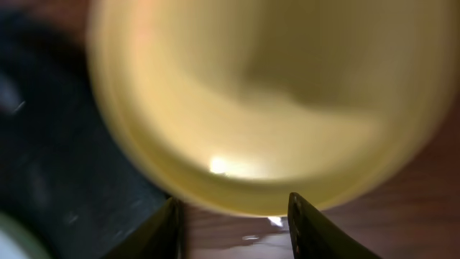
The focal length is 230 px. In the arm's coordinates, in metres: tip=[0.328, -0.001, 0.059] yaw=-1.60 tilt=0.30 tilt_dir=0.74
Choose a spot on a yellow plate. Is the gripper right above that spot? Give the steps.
Yellow plate: pixel (371, 49)
Spot straight below the gripper: (248, 159)
Gap right in the image ≈ 0.067 m
Gap up in the image ≈ 0.070 m
Image right, in the arm's axes = (cos(yaw), sin(yaw)) = (cos(-1.60), sin(-1.60)) = (-0.029, -1.000)
Image up, in the arm's axes = (-sin(yaw), cos(yaw)) = (1.000, -0.029)
Move = gap right · image right + gap up · image up = 0.067 · (-0.029, -1.000) + 0.070 · (1.000, -0.029) = (0.068, -0.069) m
Target = tip + move = (0.328, -0.001) + (0.068, -0.069) = (0.396, -0.070) m
Distance to move = √(0.068² + (-0.069)²) = 0.097 m
Lined up (within 0.02 m)? 0.097 ≥ 0.02, so no
